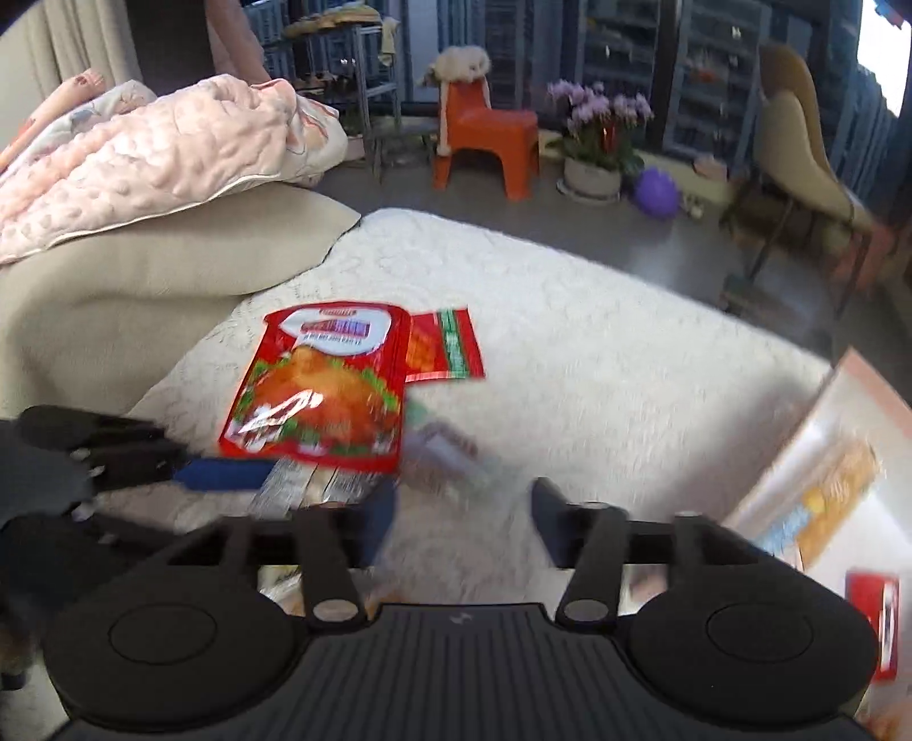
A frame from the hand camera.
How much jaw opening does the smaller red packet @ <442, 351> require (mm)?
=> Approximately 43 mm.
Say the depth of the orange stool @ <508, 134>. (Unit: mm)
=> That's 1429 mm.
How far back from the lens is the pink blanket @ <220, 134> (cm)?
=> Around 21.1 cm.
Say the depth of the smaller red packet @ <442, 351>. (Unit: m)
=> Its depth is about 0.260 m.
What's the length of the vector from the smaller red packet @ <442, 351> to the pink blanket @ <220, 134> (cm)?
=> 21.0 cm or so.
